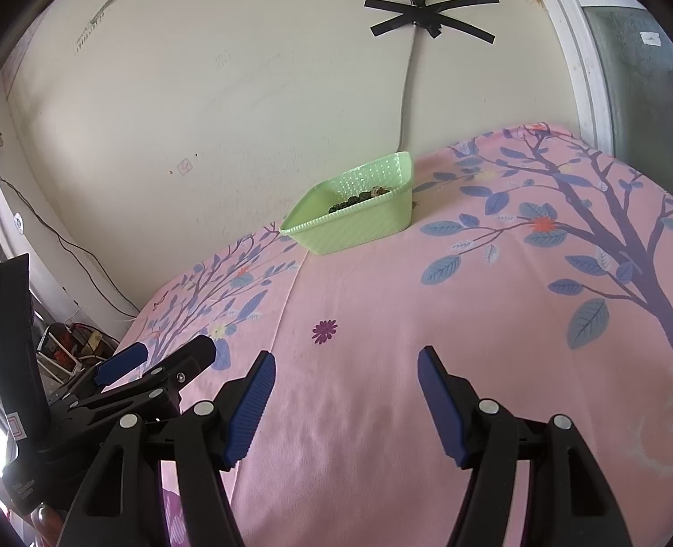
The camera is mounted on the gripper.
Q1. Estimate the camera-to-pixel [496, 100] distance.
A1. 330 mm

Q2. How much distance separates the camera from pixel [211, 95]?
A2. 368 mm

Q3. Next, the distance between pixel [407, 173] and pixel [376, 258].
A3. 119 mm

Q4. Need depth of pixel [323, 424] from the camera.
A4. 168 mm

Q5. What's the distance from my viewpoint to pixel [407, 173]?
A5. 310 mm

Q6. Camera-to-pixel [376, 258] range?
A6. 283 mm

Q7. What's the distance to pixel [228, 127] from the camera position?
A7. 409 mm

